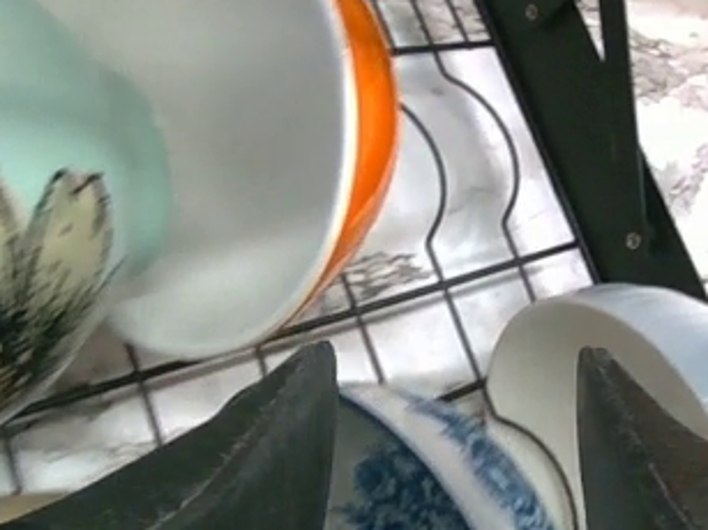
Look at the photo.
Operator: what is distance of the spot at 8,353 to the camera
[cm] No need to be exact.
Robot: roughly 18 centimeters
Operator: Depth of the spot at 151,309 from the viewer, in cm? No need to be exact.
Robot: roughly 25 centimeters
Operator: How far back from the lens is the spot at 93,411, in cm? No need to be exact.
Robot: roughly 28 centimeters
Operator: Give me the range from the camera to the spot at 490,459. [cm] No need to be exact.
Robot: roughly 19 centimeters
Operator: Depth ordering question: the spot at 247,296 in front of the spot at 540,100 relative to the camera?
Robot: yes
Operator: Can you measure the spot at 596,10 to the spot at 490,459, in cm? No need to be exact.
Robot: roughly 26 centimeters
